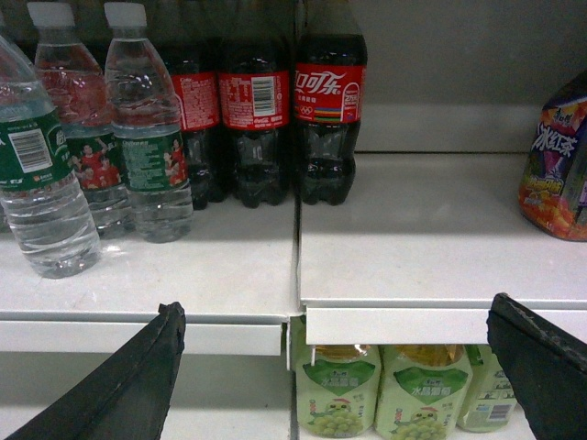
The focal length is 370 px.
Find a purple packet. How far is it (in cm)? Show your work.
Position in the image: (555, 165)
Endpoints: (552, 96), (552, 236)
Apparent span = 236 − 96 = 140 px
True span ≈ 14.2 cm
Depth = focal length × true span ÷ apparent span = 370 × 14.2 ÷ 140 = 37.5 cm
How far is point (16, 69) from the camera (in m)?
0.269
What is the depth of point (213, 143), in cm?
41.8
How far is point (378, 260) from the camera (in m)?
0.349
